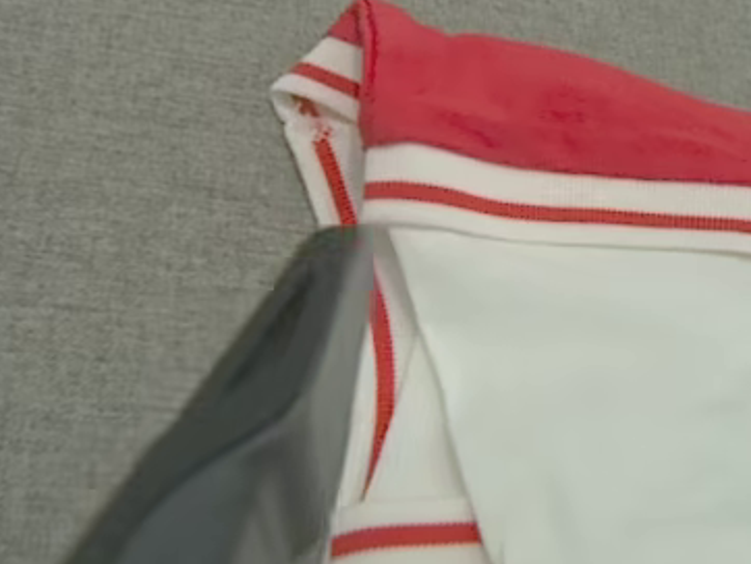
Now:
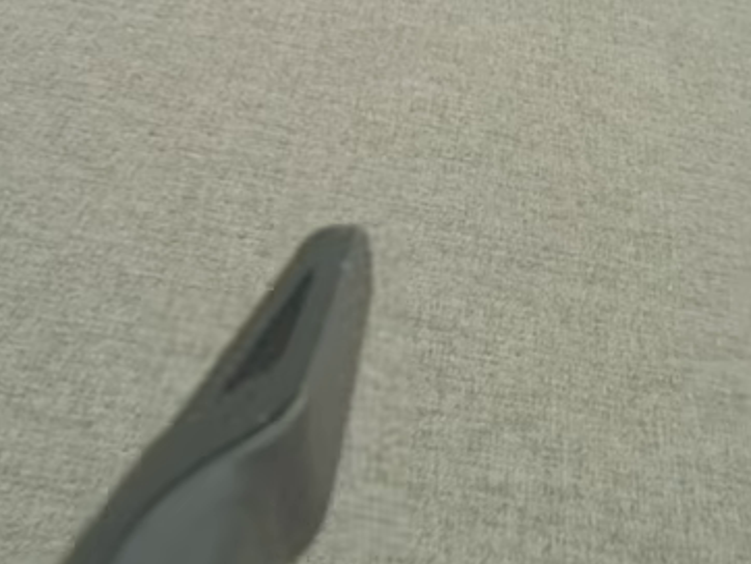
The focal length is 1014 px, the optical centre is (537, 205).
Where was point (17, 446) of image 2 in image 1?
out of view
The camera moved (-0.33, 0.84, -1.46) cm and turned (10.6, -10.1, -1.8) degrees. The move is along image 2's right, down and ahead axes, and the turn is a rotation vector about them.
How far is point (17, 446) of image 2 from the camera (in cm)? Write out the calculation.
Same point in image 1: out of view, so can't triangulate
Depth ≈ 18.1 cm
